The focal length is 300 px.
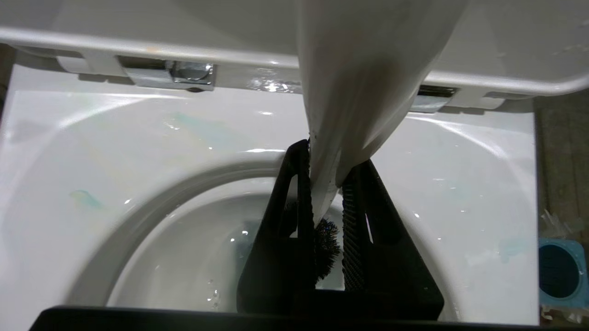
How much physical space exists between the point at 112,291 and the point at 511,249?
1.030 feet

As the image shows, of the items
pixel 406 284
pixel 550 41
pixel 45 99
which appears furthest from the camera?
pixel 45 99

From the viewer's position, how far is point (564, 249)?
1.503 ft

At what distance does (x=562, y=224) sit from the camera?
500mm

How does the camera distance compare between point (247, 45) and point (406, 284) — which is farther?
point (247, 45)

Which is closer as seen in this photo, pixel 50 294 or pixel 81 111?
pixel 50 294

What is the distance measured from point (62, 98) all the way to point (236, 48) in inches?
5.32

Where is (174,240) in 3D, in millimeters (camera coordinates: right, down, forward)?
(-112, 71, 277)

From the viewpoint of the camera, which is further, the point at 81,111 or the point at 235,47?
the point at 81,111

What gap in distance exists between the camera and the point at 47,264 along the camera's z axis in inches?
7.41

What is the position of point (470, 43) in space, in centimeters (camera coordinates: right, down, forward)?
(10.1, -6.9, 17.0)

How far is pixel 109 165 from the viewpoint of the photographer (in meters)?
0.204

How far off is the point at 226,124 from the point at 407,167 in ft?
0.454

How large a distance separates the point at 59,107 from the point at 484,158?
1.032ft

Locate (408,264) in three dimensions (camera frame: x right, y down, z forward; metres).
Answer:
(0.029, 0.026, 0.076)

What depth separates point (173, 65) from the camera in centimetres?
19.9

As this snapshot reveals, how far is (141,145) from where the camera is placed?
0.208 metres

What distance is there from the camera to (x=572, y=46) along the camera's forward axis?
0.552ft

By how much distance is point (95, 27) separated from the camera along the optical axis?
0.547 ft

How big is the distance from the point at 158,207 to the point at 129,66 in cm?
10.2

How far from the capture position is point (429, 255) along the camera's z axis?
0.216 metres

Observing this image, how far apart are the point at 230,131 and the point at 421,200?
0.490ft

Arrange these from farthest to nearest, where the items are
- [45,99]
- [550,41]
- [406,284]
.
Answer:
[45,99], [550,41], [406,284]
